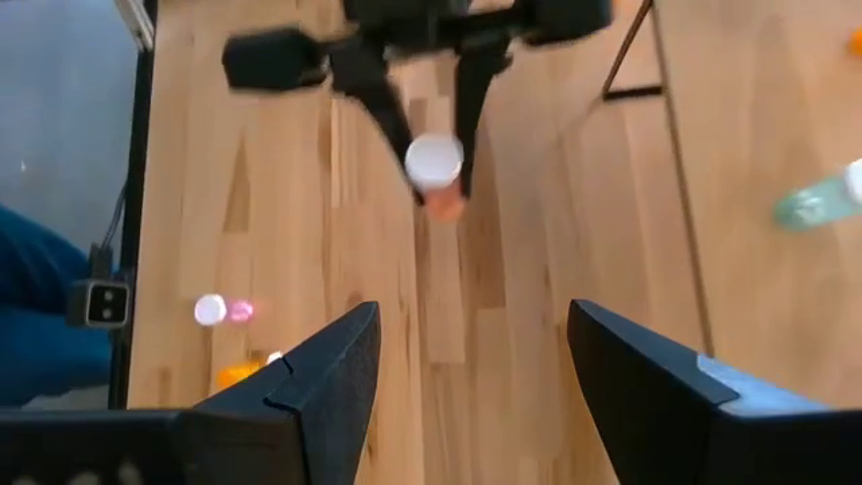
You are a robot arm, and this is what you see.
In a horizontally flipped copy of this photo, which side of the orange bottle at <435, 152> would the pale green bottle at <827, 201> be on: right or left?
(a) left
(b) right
(a)
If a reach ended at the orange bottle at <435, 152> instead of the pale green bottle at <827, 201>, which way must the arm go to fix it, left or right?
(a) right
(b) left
(a)
